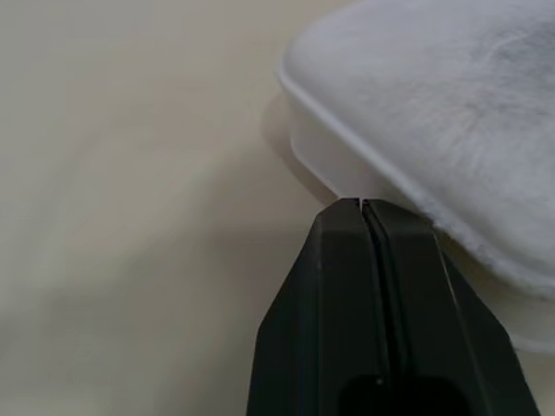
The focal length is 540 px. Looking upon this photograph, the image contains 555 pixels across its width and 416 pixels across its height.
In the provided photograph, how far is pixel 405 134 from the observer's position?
8.8cm

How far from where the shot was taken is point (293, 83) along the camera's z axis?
0.345 feet

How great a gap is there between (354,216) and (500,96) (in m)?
0.036

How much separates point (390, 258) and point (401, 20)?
2.37 inches

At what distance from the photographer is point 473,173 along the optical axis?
0.265 feet

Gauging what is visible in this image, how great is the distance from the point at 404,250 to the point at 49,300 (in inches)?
3.37

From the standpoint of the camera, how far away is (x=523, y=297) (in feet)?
0.258

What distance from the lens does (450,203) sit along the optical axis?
0.081 meters

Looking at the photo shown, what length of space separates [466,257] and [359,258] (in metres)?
0.022

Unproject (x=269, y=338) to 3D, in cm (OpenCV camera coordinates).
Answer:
(-0.1, 1.5, 6.3)

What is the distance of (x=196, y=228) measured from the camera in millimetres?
125

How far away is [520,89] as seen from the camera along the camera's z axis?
91 millimetres

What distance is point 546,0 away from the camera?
0.106 m

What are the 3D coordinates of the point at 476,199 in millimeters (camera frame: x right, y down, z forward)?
(30, -1, 79)

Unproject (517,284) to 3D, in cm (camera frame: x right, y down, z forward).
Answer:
(3.5, 1.1, 7.6)

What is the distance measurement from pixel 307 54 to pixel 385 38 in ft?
0.053

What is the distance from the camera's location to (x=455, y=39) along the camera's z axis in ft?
0.332
